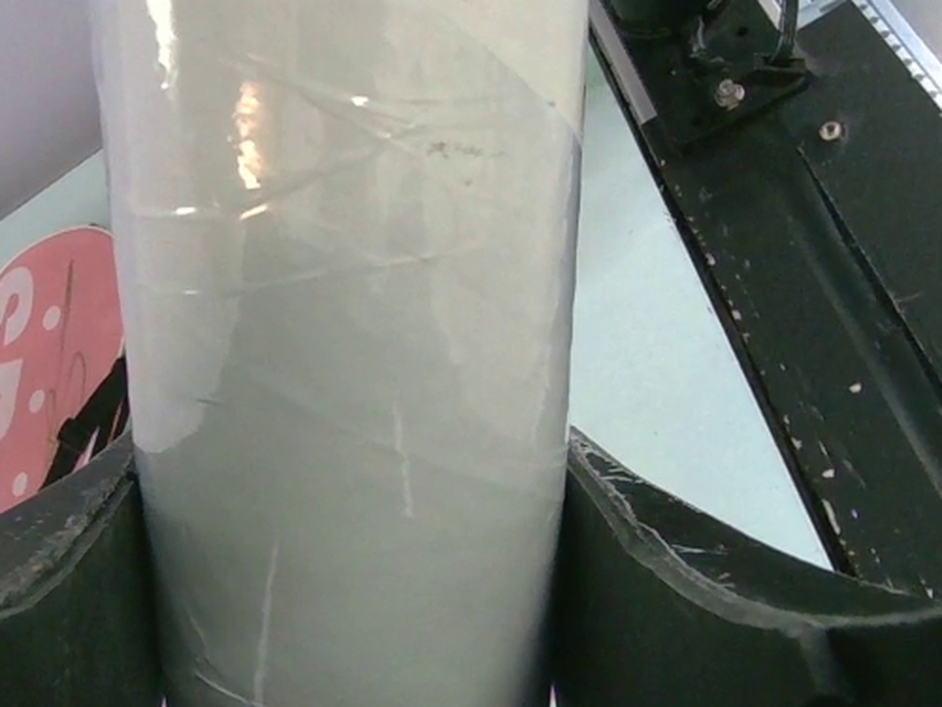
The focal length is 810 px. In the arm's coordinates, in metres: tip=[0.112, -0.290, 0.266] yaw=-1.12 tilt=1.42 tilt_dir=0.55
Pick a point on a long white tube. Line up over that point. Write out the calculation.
Long white tube: at (338, 14)
Going straight down, the gripper lands at: (711, 616)
Error right in the image ~ 0.049 m, after correcting for the viewing angle (in raw pixels, the point is left of the landing spot)
Error up in the image ~ 0.002 m
Image right, in the arm's axes = (cos(yaw), sin(yaw)) = (cos(-1.12), sin(-1.12)) = (0.436, -0.900)
Image up, in the arm's axes = (-sin(yaw), cos(yaw)) = (0.900, 0.436)
Move = error right * image right + error up * image up = 0.049 * (0.436, -0.900) + 0.002 * (0.900, 0.436) = (0.023, -0.043) m
New position = tip + move = (0.112, -0.290) + (0.023, -0.043) = (0.135, -0.333) m
Length of the move = sqrt(0.023**2 + (-0.043)**2) = 0.049 m
Lined up before moving (within 0.02 m)? 0.049 >= 0.02, so no
